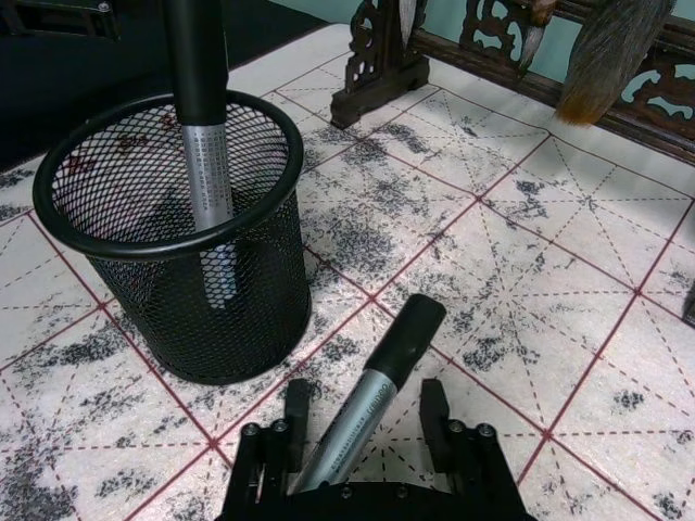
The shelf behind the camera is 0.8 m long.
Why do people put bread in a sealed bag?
A sealed bag slows the bread from drying out.
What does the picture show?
A robot gripper is positioned around a black and silver marker on a patterned surface, beside a black mesh holder with another marker in it and brushes hanging from a carved wooden rack.
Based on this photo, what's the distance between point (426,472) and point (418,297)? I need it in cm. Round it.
About 8 centimetres.
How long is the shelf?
0.8 m
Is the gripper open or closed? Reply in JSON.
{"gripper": "open"}
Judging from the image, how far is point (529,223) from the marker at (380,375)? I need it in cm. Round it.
Close to 14 centimetres.
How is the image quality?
Fairly sharp and adequately lit
